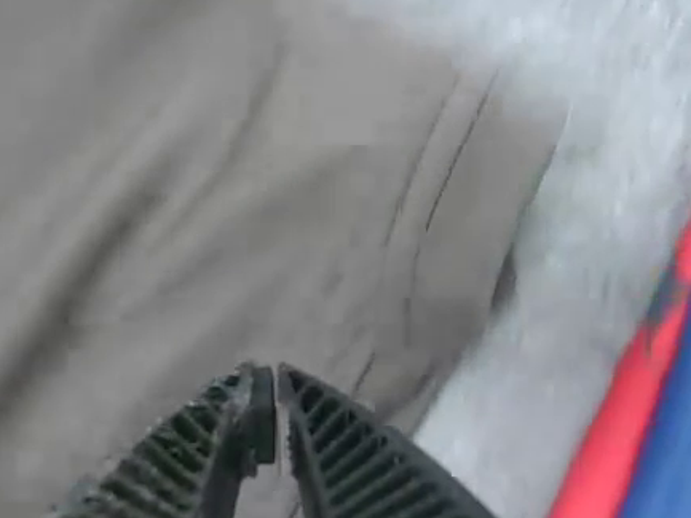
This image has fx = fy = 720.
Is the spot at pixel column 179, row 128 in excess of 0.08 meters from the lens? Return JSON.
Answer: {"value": true}
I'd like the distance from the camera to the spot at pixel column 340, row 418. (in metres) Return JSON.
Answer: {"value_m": 0.116}
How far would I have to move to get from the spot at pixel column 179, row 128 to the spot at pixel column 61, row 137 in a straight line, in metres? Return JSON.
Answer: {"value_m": 0.030}
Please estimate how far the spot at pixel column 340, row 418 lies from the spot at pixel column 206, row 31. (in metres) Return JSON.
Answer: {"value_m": 0.110}
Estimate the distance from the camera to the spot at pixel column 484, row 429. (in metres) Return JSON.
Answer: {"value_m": 0.200}
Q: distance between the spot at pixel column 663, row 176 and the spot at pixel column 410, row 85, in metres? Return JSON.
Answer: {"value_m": 0.071}
